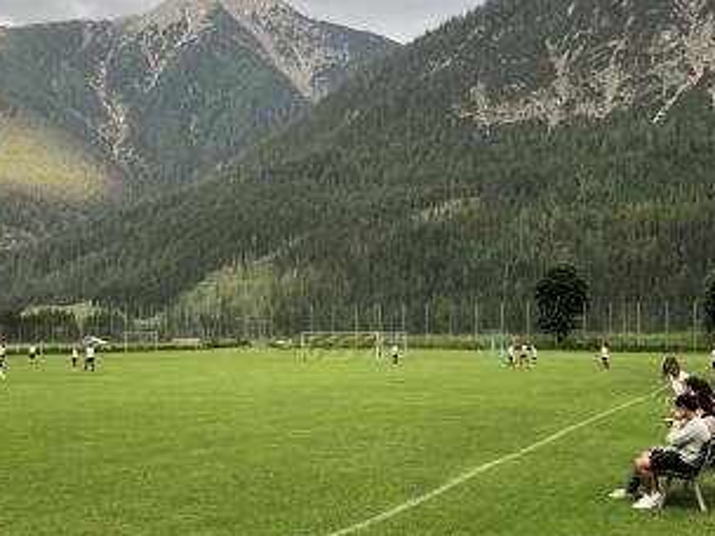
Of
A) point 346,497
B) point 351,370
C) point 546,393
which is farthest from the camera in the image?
point 351,370

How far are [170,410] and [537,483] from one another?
17.1 metres

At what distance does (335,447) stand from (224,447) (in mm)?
2247

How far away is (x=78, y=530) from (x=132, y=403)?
22.6 m

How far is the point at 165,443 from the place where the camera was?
22.8 metres

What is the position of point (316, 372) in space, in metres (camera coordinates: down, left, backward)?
(6.09, 2.40, -62.75)

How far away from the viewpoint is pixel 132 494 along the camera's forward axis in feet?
51.3

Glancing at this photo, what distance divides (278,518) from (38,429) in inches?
559

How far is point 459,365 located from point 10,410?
43525mm

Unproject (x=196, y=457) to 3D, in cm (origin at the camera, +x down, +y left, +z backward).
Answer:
(358, 304, -2029)

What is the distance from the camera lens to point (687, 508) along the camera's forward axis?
15.4 meters

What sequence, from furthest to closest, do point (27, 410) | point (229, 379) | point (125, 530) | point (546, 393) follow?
1. point (229, 379)
2. point (546, 393)
3. point (27, 410)
4. point (125, 530)

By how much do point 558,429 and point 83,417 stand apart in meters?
12.9

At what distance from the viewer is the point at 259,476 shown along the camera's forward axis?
58.0ft

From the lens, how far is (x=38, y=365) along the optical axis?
7649 centimetres

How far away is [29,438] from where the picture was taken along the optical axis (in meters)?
23.8

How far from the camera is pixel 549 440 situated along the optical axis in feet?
77.2

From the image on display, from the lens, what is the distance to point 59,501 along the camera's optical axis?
49.1 feet

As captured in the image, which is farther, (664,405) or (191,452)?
(664,405)

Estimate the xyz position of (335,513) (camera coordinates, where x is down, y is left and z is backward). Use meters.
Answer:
(3.21, 0.29, -14.08)

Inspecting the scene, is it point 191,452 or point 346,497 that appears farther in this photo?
point 191,452

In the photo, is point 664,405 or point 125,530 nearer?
point 125,530

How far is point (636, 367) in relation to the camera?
68.7m
